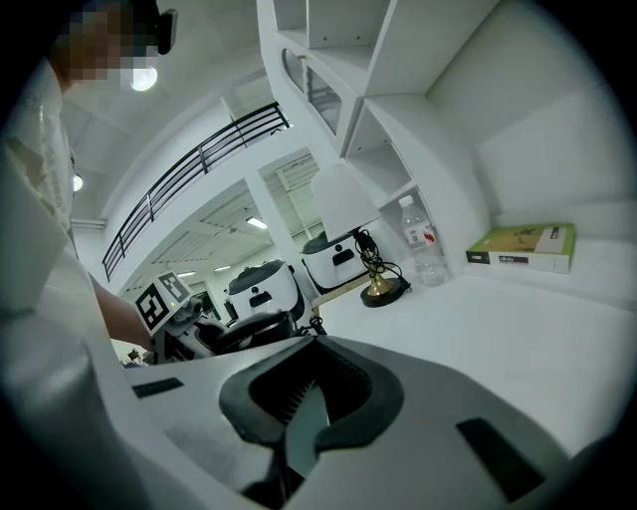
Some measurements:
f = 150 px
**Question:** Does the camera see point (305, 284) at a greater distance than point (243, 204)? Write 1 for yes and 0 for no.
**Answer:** 0

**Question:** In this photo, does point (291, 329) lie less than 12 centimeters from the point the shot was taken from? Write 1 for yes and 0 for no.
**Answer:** 0

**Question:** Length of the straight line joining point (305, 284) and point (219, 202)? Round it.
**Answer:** It comes to 189 centimeters.

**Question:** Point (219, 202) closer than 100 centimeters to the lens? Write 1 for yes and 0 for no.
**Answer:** 0

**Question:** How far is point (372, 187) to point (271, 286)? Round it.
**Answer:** About 88 centimeters.

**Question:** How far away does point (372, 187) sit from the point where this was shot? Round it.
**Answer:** 53 centimeters, roughly.

